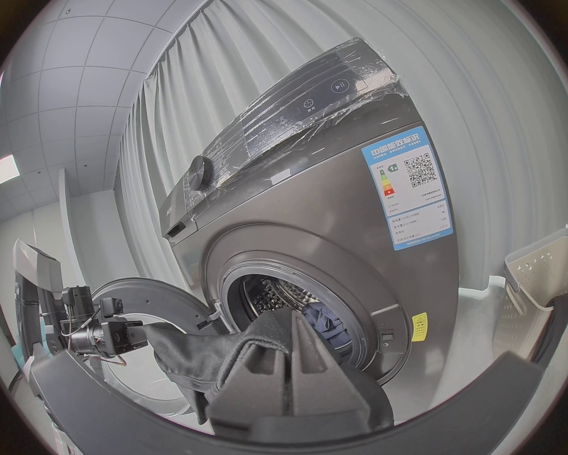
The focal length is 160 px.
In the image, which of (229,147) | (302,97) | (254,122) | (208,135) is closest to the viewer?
(302,97)

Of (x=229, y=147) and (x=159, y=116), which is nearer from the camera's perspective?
(x=229, y=147)

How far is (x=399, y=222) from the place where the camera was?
0.459 ft

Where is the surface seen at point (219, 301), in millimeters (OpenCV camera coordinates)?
(-169, 193, 378)

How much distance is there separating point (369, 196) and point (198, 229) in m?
0.304

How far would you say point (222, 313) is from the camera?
0.380 meters

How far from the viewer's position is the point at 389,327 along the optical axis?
17.7cm

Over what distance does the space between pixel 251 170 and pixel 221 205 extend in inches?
3.34

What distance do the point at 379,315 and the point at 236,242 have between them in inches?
9.83

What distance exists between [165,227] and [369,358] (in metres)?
0.544

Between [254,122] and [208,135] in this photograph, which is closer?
[254,122]

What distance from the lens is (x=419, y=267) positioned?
139 mm

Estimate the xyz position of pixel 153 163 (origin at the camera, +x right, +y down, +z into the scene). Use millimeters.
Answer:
(-1189, -578, 1150)

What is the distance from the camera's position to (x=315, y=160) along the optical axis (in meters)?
0.162

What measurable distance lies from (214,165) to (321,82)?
189 mm

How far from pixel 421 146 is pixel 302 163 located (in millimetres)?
123

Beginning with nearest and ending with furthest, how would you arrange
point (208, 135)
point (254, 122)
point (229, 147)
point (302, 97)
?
point (302, 97), point (254, 122), point (229, 147), point (208, 135)

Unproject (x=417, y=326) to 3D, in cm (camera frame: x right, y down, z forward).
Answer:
(17.4, 13.0, 15.0)

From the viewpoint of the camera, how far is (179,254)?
393 mm

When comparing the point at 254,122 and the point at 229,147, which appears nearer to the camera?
the point at 254,122

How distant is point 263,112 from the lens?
0.174 meters

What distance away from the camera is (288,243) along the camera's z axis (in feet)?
0.720

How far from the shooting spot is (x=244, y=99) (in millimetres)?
727
